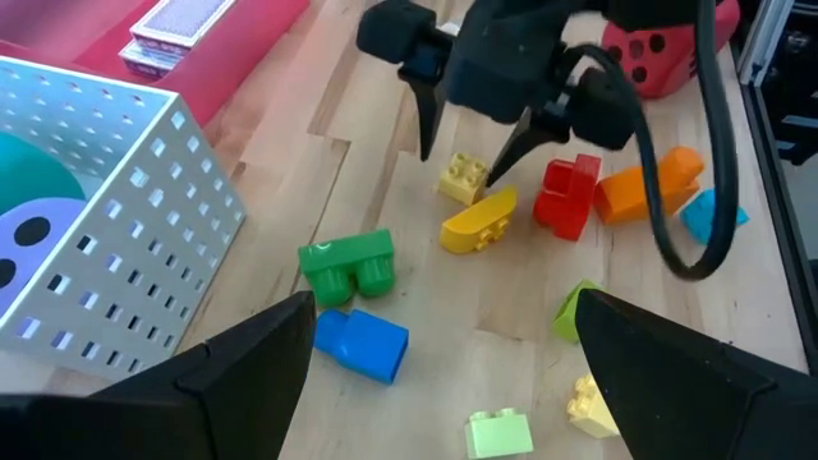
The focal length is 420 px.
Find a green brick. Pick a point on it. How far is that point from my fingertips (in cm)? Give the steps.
Where the fingertips would meet: at (450, 306), depth ≈ 11.0 cm
Green brick: at (353, 257), depth ≈ 27.9 cm
Ahead = object depth − fingertip depth = 27.9 − 11.0 = 16.9 cm
Right of the fingertips ≈ -5.0 cm
Down from the fingertips ≈ -0.3 cm
Distance = √(ahead² + right² + down²) = √(16.9² + (-5.0)² + (-0.3)²) = 17.6 cm
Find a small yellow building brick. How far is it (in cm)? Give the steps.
Pixel: (464, 174)
Edge pixels: (453, 198), (474, 159)
Size in the image = √((474 − 453)² + (198 − 159)²) = 44 px
Actual size ≈ 3.6 cm
Depth = focal length × actual size ÷ size in the image = 420 × 3.6 ÷ 44 = 34.4 cm
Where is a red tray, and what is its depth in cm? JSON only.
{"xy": [69, 33], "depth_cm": 41.0}
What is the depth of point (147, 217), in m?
0.221
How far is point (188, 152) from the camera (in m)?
0.241
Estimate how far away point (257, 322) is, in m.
0.085
